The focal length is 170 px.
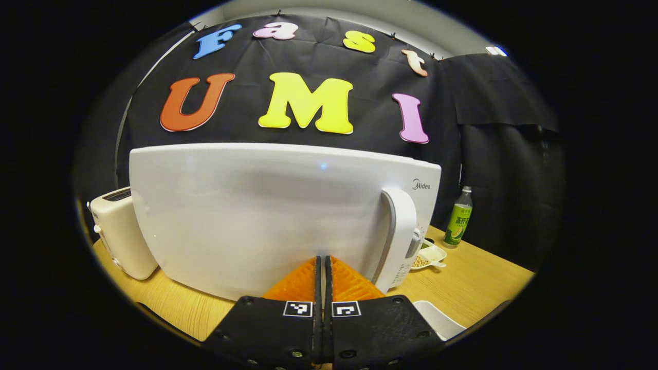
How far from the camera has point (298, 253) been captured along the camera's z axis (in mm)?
143

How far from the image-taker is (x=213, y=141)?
433 mm

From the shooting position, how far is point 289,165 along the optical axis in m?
0.123

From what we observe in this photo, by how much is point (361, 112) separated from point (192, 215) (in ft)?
2.119

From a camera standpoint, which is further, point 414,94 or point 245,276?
point 414,94

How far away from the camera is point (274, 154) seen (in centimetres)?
11.8

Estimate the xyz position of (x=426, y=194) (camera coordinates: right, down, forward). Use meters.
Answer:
(0.115, 0.010, 0.166)

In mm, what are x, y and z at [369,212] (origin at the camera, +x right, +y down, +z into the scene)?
(40, 27, 149)

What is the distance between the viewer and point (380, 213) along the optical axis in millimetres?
153

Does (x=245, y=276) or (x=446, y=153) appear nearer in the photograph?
(x=245, y=276)

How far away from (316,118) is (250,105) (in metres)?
0.247

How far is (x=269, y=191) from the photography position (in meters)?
0.124

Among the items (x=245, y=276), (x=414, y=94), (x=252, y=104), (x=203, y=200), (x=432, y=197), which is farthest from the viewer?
(x=414, y=94)

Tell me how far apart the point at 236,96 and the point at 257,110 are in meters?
0.112

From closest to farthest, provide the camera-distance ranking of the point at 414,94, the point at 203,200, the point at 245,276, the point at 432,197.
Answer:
the point at 203,200 < the point at 245,276 < the point at 432,197 < the point at 414,94

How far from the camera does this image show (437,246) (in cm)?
33.4

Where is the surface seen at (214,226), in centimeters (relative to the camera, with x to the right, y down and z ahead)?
(-10.1, 4.1, 11.9)

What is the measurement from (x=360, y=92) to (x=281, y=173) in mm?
647

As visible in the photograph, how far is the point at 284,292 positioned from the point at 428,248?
1.307 feet

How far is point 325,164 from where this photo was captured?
0.425ft

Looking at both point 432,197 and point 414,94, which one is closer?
point 432,197

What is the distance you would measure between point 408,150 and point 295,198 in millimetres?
646

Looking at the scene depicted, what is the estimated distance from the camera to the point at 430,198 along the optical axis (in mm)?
170
